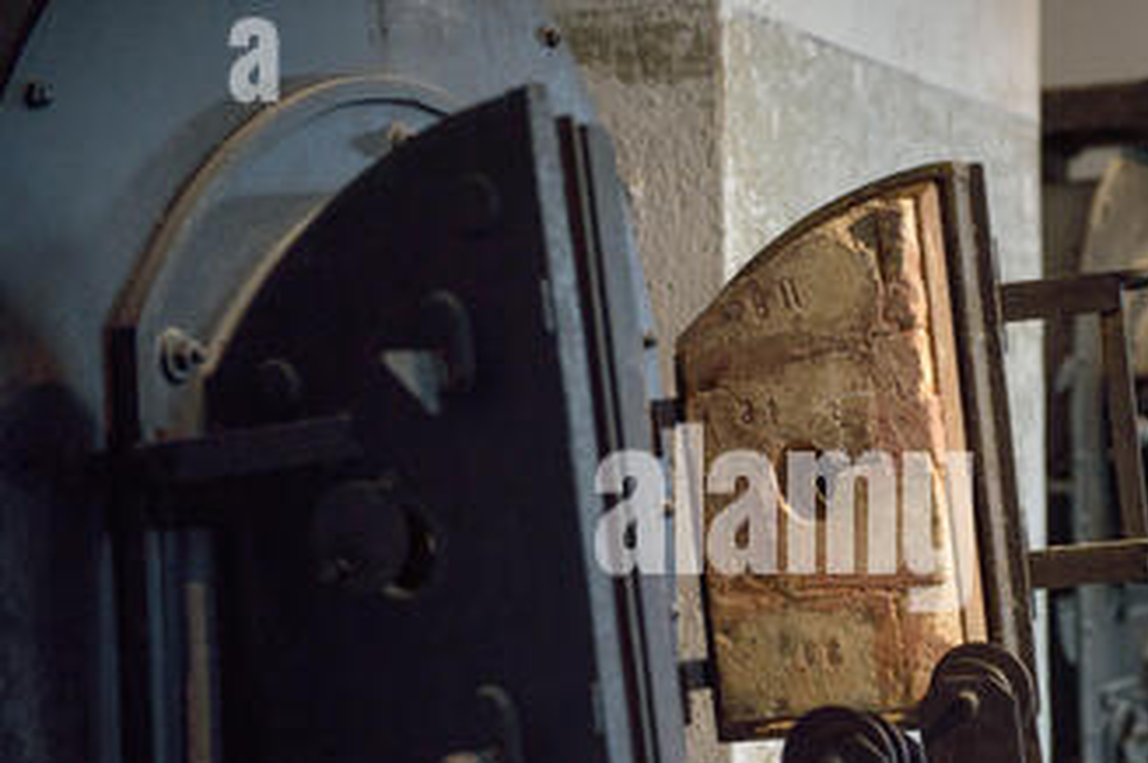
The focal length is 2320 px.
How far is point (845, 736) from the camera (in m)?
2.062
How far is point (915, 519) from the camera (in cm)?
239.7
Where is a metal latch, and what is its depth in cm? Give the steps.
Location: (1121, 432)
Edge pixels: (1086, 278), (1118, 582)
Size in pixels = sqrt((1118 - 1086)**2 + (582 - 278)**2) = 306 px
Physical size ~ 32.0 cm
Depth = focal length * physical size / size in pixels = 2320 * 32.0 / 306 = 242.6 cm
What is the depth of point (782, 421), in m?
2.431
